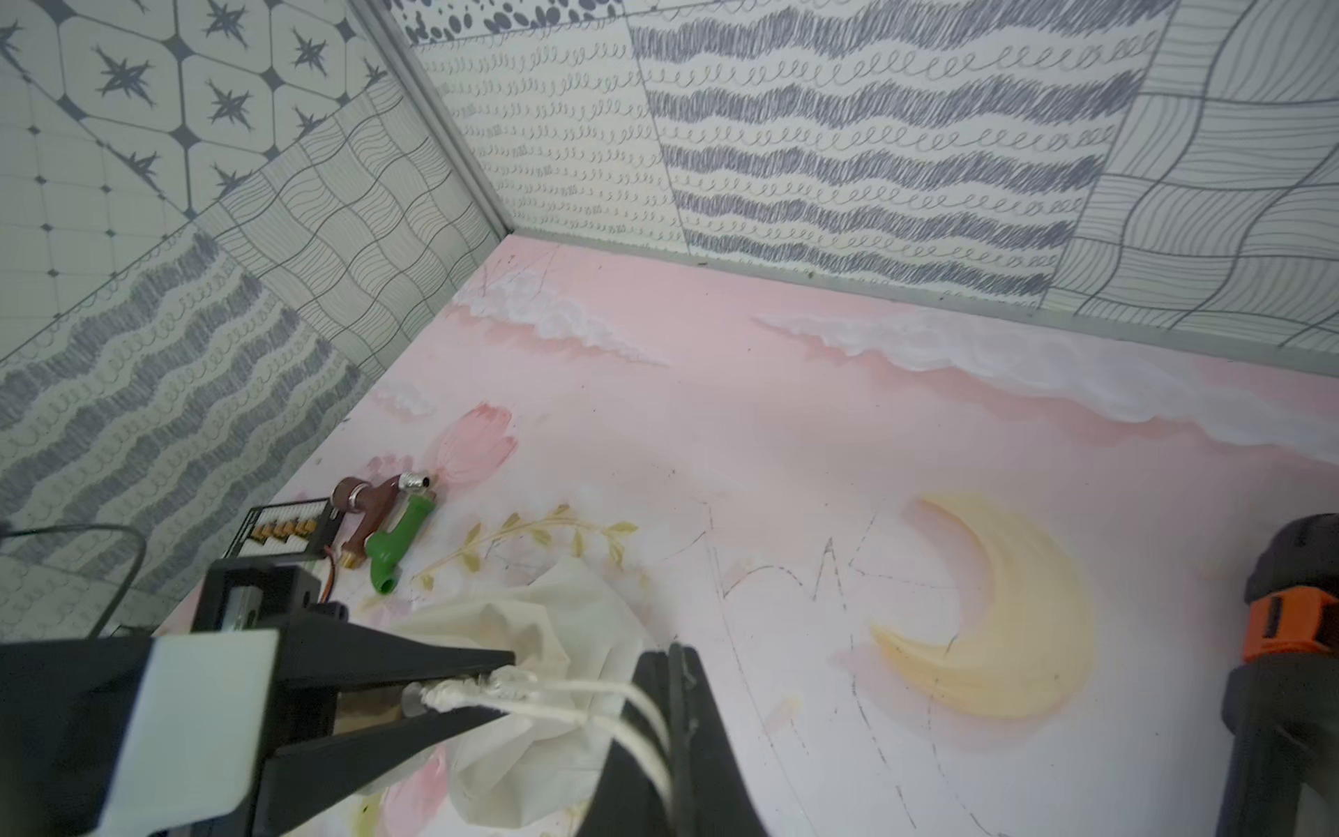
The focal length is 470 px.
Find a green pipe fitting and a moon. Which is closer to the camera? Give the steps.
Green pipe fitting: at (388, 545), depth: about 50.0 cm
Moon: at (1015, 664), depth: about 31.9 cm
Compare the depths: 31.9 < 50.0
Closer to the camera: moon
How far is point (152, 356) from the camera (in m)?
0.54
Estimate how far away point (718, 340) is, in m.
0.55
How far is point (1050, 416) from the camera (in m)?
0.40
